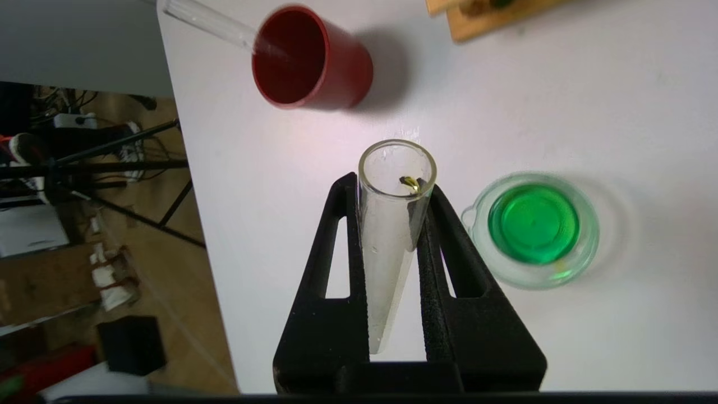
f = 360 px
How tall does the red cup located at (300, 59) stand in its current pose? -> 3.7 inches
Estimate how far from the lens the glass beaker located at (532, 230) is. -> 12.0 inches
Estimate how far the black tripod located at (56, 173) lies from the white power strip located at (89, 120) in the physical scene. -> 45.4 inches
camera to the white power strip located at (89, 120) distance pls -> 81.2 inches
